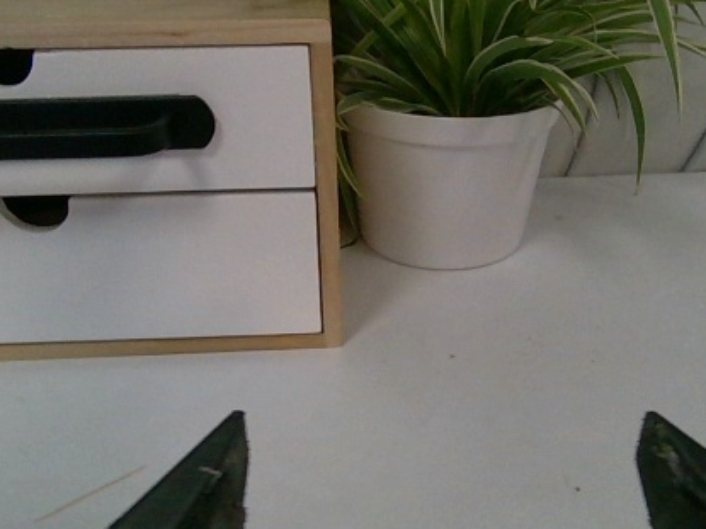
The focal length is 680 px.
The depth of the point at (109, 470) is 371mm.
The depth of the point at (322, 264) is 420mm.
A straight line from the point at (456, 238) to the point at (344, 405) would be 178mm long.
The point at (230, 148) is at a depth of 374mm.
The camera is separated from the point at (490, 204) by 510mm.
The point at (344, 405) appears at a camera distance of 409mm.
